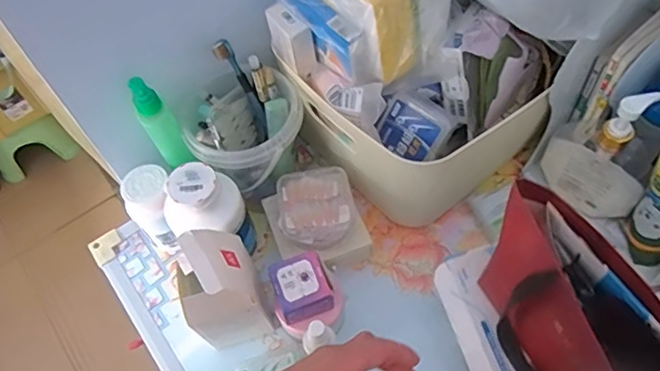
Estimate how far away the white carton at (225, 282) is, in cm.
49.9
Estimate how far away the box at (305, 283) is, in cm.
49.3
